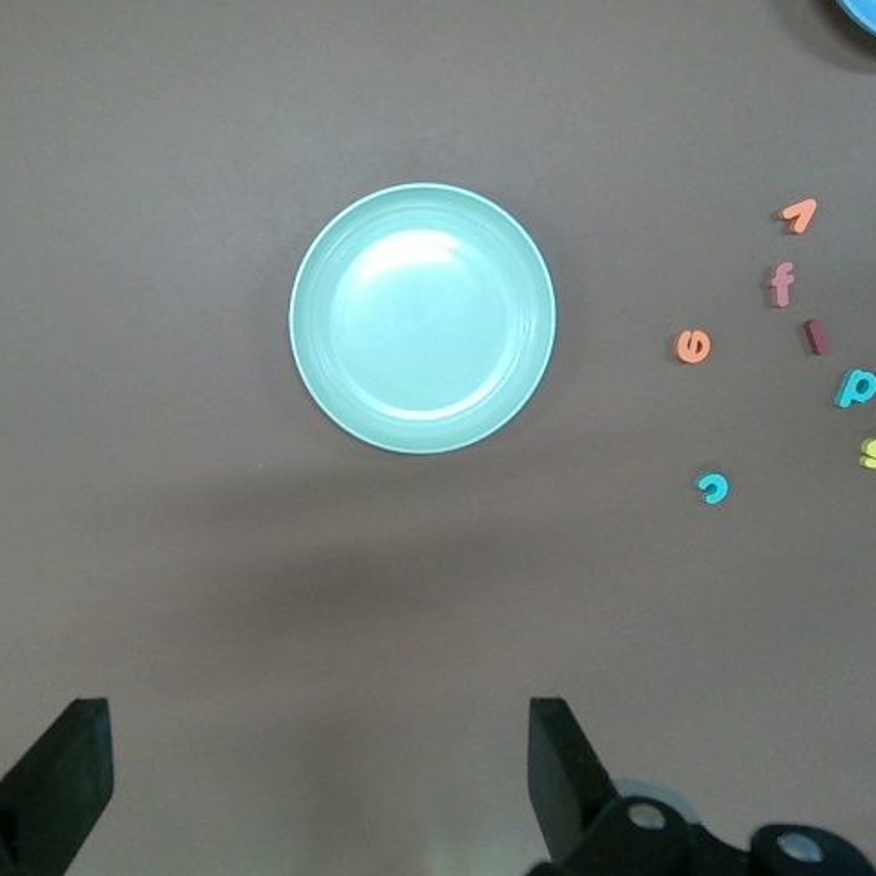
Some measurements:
**Question:** After a 60 cm push forward along its pointing axis, is the end effector still shy of the round pale mint-green plate at x=424, y=300? Answer yes or no.
**Answer:** No.

**Question:** Compute the lateral displacement of the round pale mint-green plate at x=424, y=300 from the center of the fingertips. Reply in plain English.
**Answer:** The sideways correction needed to align the end effector with the round pale mint-green plate at x=424, y=300 is 5.3 cm to the right.

